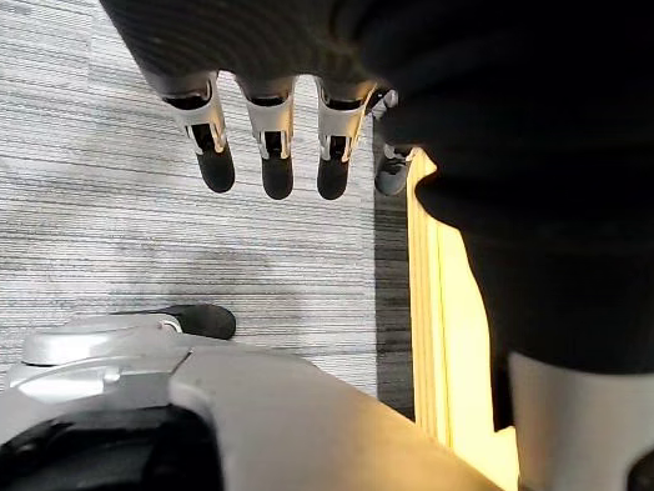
Prompt: how far past the spot at (86,365) is the spot at (34,261), depth-wise
1: 30.7 inches
2: 6.7 inches
3: 14.4 inches
4: 65.7 inches
Response: 3

Prompt: Which of the spot at (236,362) or the spot at (69,13) is the shorter distance from the camera?
1: the spot at (69,13)
2: the spot at (236,362)
Response: 2

Prompt: Say the depth of the spot at (9,355).
1: 9.1 inches
2: 37.5 inches
3: 18.5 inches
4: 4.5 inches
Response: 3

Prompt: The spot at (431,489) closer than the spot at (56,78)?
1: Yes
2: No
Response: 1

